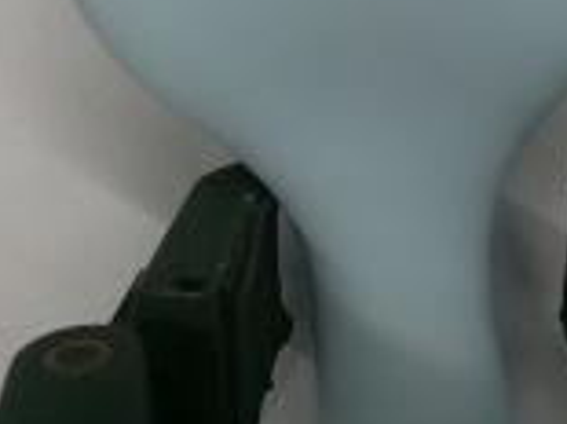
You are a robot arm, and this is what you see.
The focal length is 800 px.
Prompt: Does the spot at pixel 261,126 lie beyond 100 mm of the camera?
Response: No.

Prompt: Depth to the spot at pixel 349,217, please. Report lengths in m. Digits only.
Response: 0.086

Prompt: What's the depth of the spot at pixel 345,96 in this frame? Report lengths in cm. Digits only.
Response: 8.3

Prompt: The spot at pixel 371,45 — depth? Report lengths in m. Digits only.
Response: 0.082

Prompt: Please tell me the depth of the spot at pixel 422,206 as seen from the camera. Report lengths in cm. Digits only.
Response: 8.4

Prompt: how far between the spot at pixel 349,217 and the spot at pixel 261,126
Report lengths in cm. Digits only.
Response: 1.4

